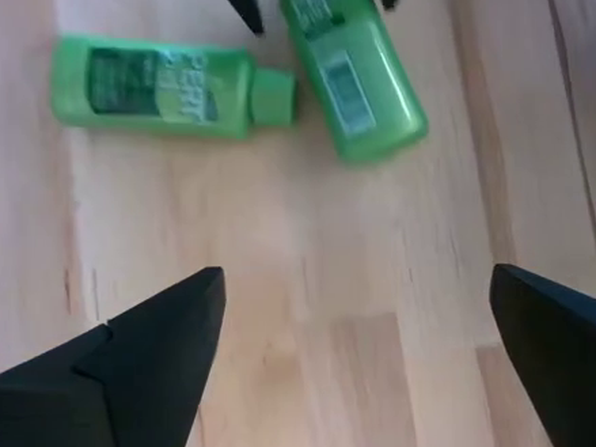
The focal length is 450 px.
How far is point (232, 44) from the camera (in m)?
0.198
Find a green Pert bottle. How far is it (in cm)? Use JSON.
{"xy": [375, 114], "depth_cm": 16.6}
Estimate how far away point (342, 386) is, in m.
0.186
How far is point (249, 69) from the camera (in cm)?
17.5
